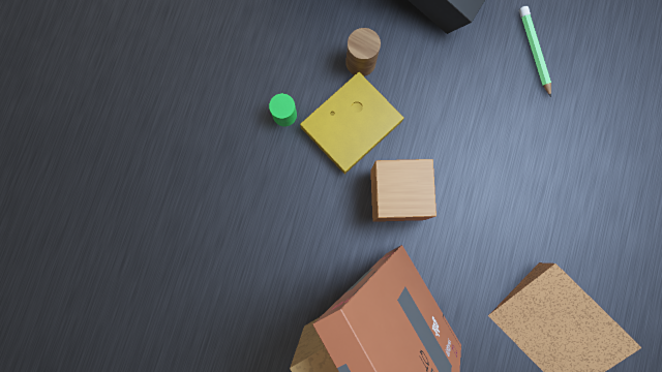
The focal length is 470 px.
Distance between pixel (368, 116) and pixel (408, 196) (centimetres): 9.5
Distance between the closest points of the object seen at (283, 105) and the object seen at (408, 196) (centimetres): 8.9
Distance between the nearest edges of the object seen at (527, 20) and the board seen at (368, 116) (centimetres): 14.5
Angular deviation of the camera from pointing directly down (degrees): 8
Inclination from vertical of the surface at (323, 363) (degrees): 90
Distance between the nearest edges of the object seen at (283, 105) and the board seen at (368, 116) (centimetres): 0.9
